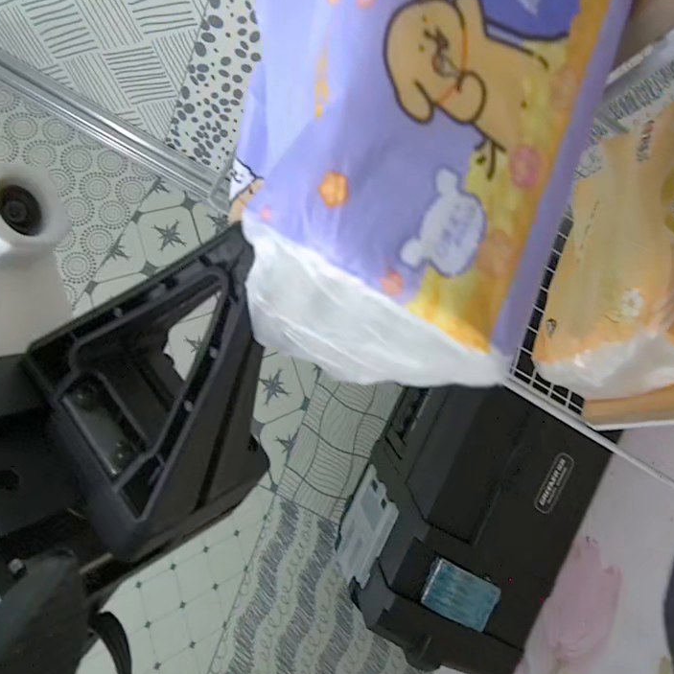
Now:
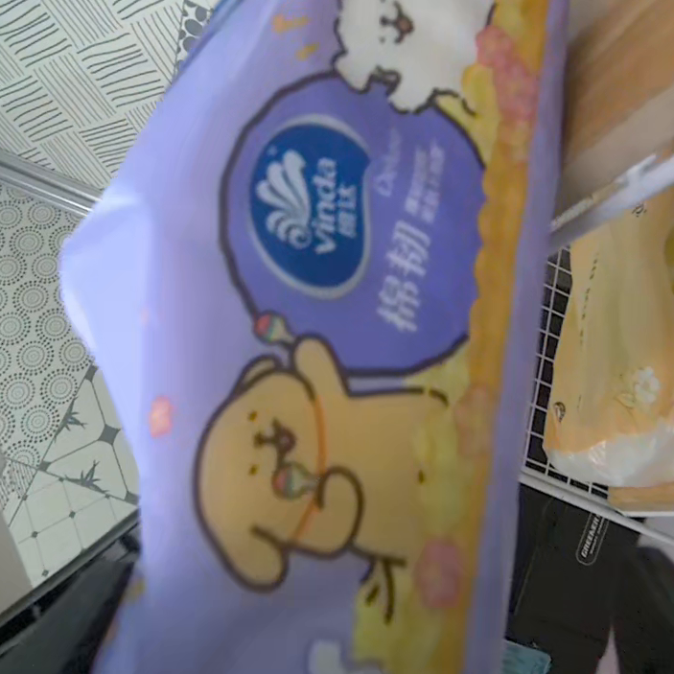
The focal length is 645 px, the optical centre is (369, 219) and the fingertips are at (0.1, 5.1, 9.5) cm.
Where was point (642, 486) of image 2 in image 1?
[616, 396]
